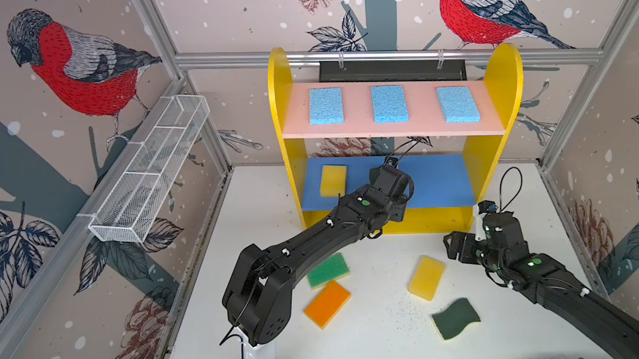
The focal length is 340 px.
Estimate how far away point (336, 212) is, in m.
0.59
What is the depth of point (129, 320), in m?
0.79
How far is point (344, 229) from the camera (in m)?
0.58
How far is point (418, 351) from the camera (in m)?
0.83
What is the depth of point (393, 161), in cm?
77.7
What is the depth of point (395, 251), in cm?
100.3
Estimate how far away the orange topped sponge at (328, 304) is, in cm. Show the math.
Real size ≈ 11.9 cm
Edge pixels: (311, 320), (344, 287)
Apparent size = √((344 - 311)² + (320 - 287)²) = 47 px
Depth = focal length × real size / apparent size = 340 × 11.9 / 47 = 86.1 cm
